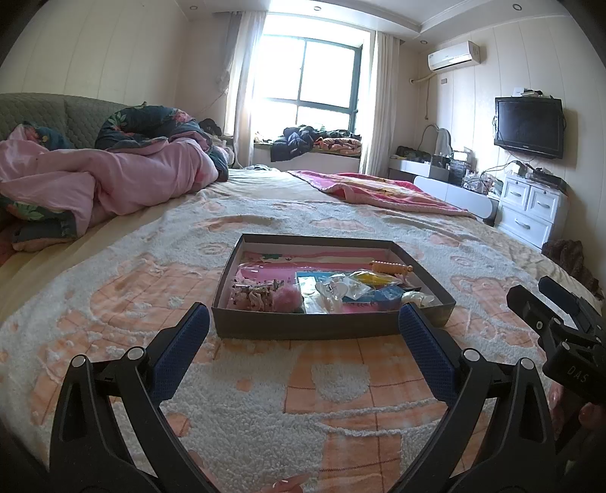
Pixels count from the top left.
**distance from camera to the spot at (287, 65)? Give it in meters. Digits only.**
2.8

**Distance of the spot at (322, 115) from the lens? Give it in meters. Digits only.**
3.2

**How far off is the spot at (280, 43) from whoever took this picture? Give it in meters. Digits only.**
2.6

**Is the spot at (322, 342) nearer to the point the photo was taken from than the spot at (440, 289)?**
Yes.

